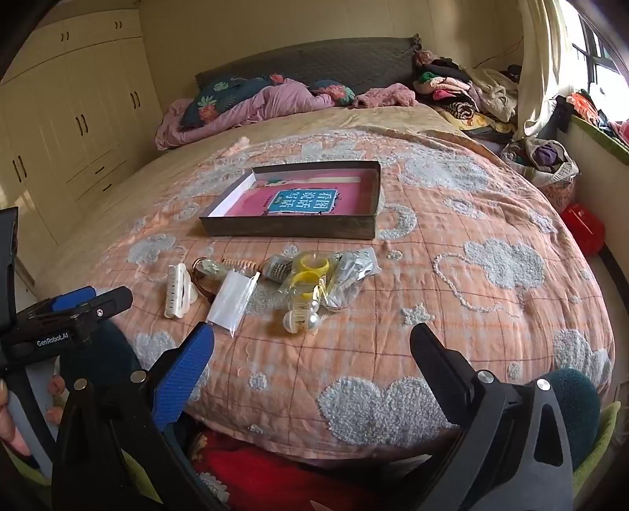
[request] So how far away from us is the spot at pixel <178, 408> in this picture?
[reply] 7.0 cm
[request] So how far away from us is the spot at pixel <133, 112> in this picture?
[reply] 173.6 cm
[request] So how far away from us is the spot at pixel <332, 225> in this picture?
[reply] 33.4 cm
[request] So how far away from us is the spot at pixel <385, 440> in this picture?
[reply] 18.5 cm
